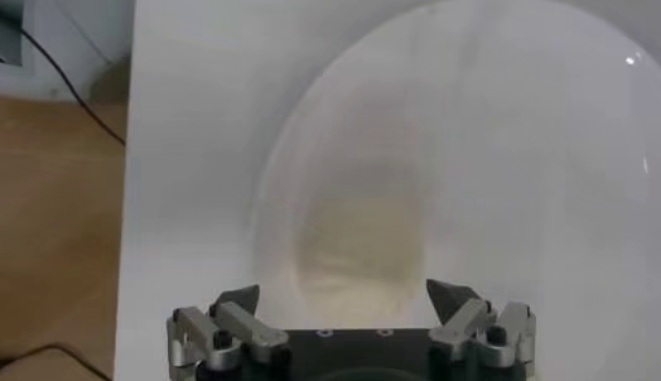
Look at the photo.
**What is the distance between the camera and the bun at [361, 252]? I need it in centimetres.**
Roughly 26.8 cm.

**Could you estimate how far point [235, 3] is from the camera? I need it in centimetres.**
It's roughly 25.7 cm from the lens.

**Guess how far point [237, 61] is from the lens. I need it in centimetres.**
Close to 26.0 cm.

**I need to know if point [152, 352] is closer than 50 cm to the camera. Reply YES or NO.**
YES

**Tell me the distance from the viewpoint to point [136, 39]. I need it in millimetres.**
It's 252 mm away.

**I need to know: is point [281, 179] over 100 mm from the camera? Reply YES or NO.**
YES

